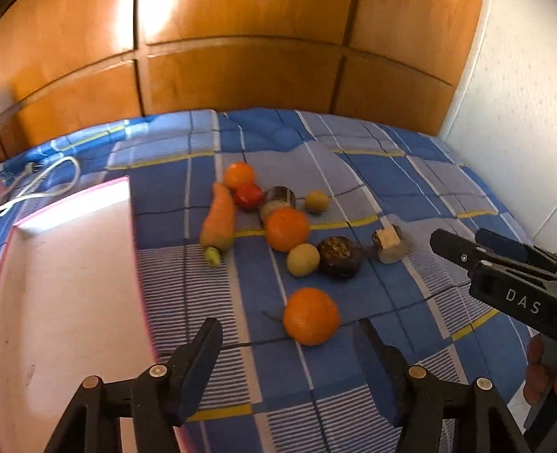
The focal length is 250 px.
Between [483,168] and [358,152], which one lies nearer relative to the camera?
[358,152]

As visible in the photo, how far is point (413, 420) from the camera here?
1.68 inches

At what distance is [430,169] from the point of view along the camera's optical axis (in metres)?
0.40

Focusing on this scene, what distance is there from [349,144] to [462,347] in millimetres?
348

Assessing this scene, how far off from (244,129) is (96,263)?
0.29 m

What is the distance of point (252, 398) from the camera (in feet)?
0.43

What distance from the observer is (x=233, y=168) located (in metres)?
0.27

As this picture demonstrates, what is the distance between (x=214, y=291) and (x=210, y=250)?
33 mm

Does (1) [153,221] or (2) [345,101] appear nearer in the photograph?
(1) [153,221]

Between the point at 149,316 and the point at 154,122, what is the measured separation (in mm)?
374

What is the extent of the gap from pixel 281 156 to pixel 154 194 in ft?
0.59

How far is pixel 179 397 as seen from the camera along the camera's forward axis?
0.06 metres

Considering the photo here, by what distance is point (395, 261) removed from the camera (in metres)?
0.23

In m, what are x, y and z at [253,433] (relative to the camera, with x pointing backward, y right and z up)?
(-0.114, -0.017, -0.129)

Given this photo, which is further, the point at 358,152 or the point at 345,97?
the point at 345,97

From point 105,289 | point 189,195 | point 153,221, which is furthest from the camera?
point 189,195

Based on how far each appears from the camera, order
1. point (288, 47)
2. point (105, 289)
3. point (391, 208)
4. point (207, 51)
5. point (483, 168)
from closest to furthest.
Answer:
point (105, 289) < point (391, 208) < point (207, 51) < point (288, 47) < point (483, 168)

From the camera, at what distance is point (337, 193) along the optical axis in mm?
297

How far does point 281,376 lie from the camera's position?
14.5 cm

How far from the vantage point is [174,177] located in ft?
0.96

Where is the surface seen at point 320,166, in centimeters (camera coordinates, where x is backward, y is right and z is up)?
(-32.7, 5.6, 8.2)

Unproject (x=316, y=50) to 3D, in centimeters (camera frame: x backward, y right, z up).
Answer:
(-39.1, 7.0, 34.9)

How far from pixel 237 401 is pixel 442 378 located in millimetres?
167
